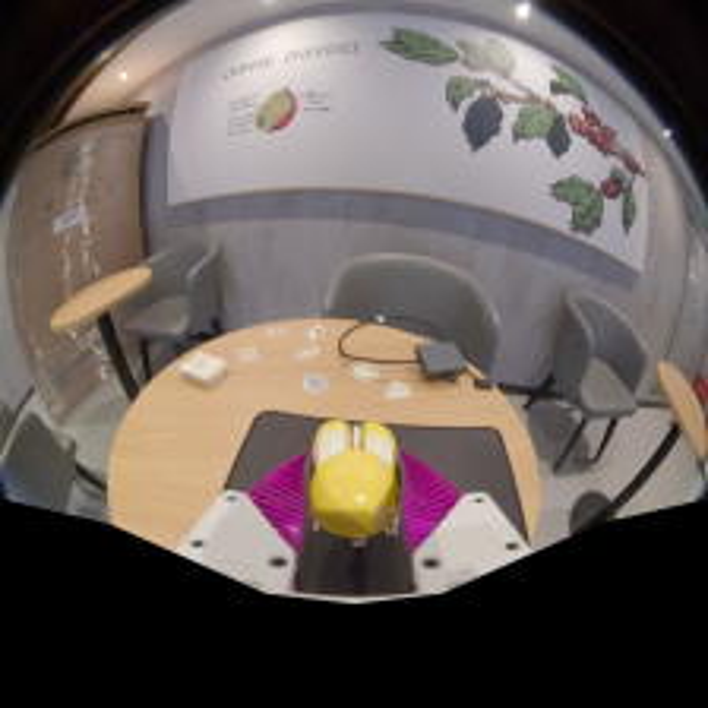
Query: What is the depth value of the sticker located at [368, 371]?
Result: 41 centimeters
